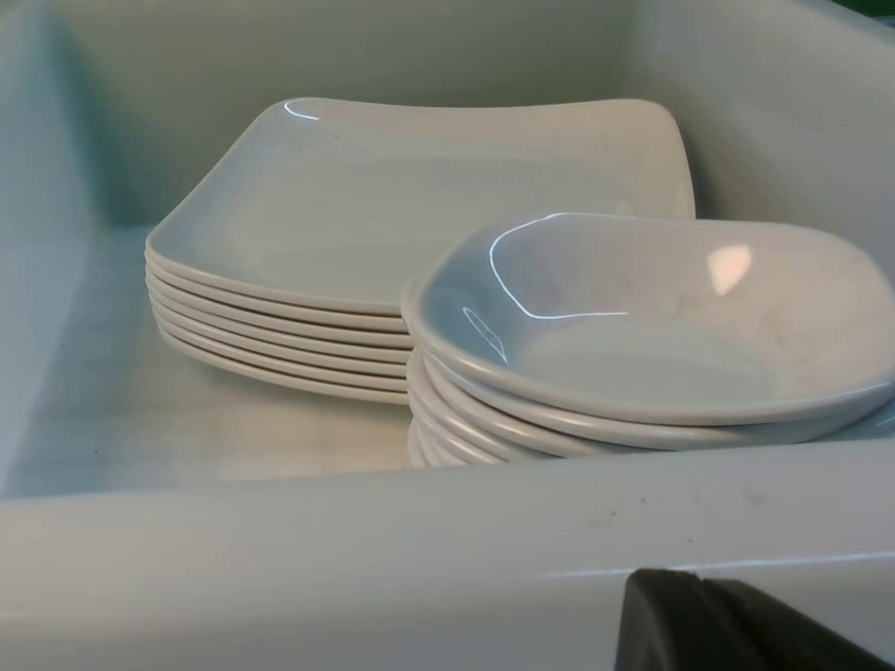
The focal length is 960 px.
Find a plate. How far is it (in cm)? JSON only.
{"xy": [347, 189], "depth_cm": 49.5}
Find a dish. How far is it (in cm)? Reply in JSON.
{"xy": [752, 332], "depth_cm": 28.3}
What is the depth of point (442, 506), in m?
0.14
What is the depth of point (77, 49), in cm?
55.0
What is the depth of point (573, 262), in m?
0.30
